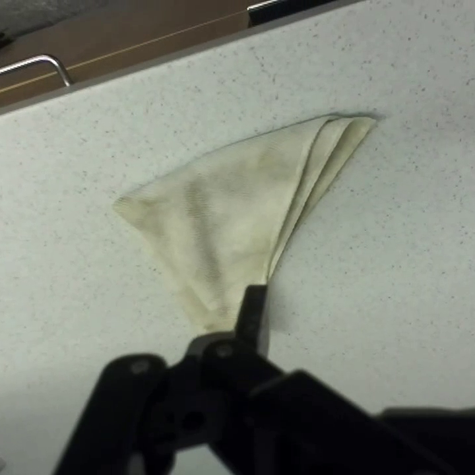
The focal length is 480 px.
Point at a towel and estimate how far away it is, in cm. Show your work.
Pixel: (218, 213)
Endpoints: (161, 273), (368, 131)
Apparent span = sqrt((368 - 161)**2 + (273 - 131)**2) = 251 px
Physical span ~ 21.8 cm
Depth = focal length * physical span / apparent span = 480 * 21.8 / 251 = 41.7 cm
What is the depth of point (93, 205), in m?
0.397
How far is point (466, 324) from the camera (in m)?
0.485
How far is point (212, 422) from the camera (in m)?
0.116
